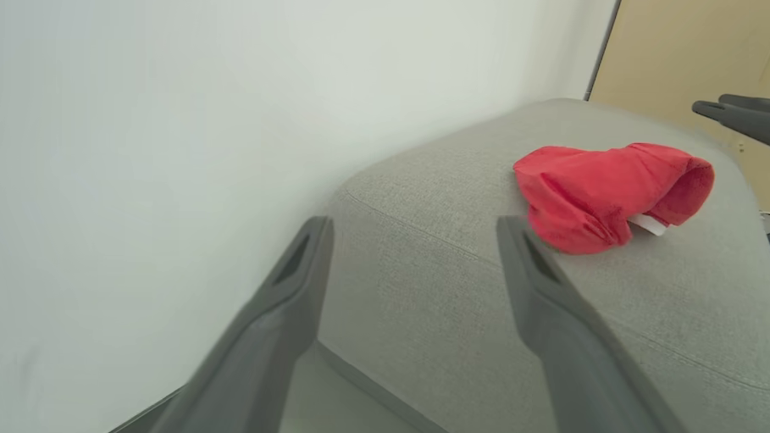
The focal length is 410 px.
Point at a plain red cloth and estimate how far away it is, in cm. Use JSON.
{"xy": [587, 188], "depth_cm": 39.4}
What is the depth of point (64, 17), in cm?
29.9
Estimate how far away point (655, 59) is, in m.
1.491
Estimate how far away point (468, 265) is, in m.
0.421
